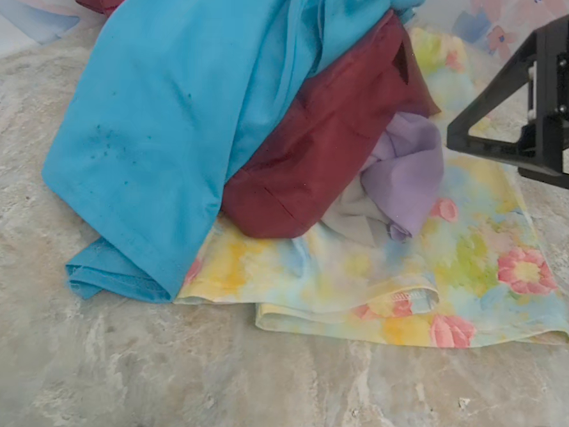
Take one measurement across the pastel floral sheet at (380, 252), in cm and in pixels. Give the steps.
True size ≈ 27.9 cm
Edge pixels: (194, 262), (539, 245)
Size in the image = √((539 − 194)² + (262 − 245)²) = 345 px
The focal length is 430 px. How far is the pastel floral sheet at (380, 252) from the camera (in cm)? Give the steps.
Depth = focal length × true size / size in the image = 430 × 27.9 / 345 = 34.8 cm
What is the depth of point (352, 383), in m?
0.288
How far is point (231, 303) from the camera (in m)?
0.311
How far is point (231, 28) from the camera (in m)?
0.317
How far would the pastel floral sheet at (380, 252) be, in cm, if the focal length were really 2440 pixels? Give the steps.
Depth = focal length × true size / size in the image = 2440 × 27.9 / 345 = 197.3 cm
